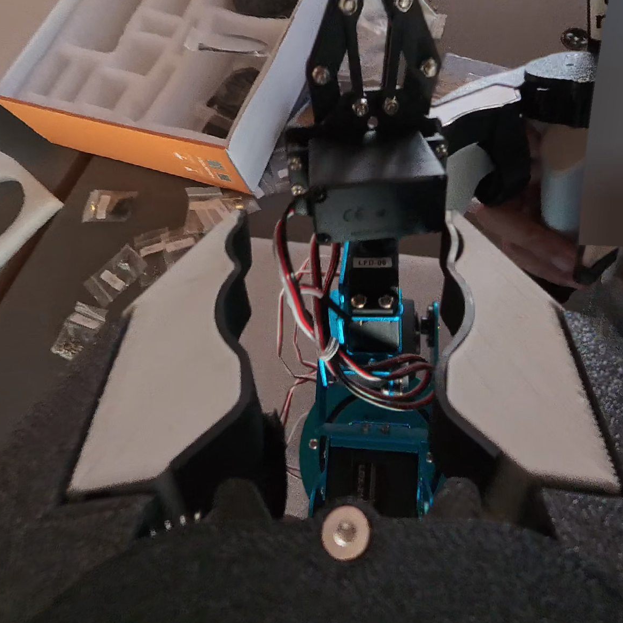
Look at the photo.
**Question:** How far does the camera sit from the spot at pixel [571, 64]?
**Answer:** About 188 millimeters

**Question:** How far does the camera sit from the spot at pixel [314, 529]?
**Answer:** About 57 millimeters

**Question:** How far does the camera sit from the spot at pixel [542, 482]?
**Answer:** About 62 millimeters

**Question:** How far does the camera sit from the spot at pixel [3, 315]?
**Answer:** About 506 millimeters

**Question:** How far does the camera sit from the spot at pixel [558, 43]?
**Answer:** About 457 millimeters

**Question:** How far does the camera sit from the spot at pixel [67, 398]?
**Answer:** About 80 millimeters

